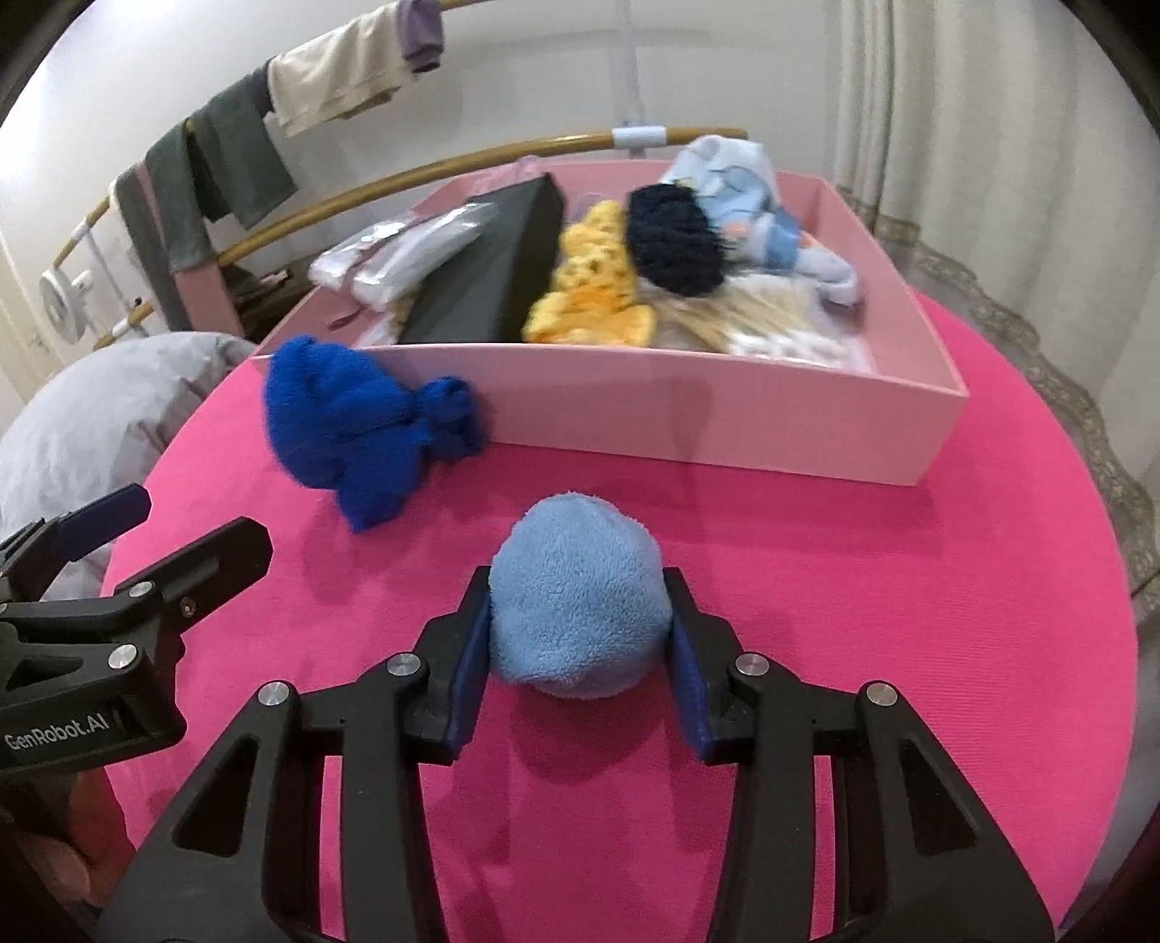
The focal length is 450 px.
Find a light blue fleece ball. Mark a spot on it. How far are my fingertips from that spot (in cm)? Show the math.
Where the fingertips would meet: at (579, 592), depth ≈ 12.9 cm
Light blue fleece ball: at (578, 592), depth ≈ 9.1 cm
Ahead = object depth − fingertip depth = 9.1 − 12.9 = -3.8 cm
Right of the fingertips ≈ 0.0 cm
Down from the fingertips ≈ -1.1 cm
Distance = √(ahead² + right² + down²) = √((-3.8)² + 0.0² + (-1.1)²) = 4.0 cm
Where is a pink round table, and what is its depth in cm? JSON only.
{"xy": [834, 653], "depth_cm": 10.8}
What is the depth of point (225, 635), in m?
0.130
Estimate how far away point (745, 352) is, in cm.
14.6
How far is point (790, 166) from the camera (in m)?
1.182
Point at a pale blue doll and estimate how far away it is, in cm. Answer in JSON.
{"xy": [755, 196], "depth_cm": 18.7}
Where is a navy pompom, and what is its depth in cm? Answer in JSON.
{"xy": [675, 240], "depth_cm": 16.3}
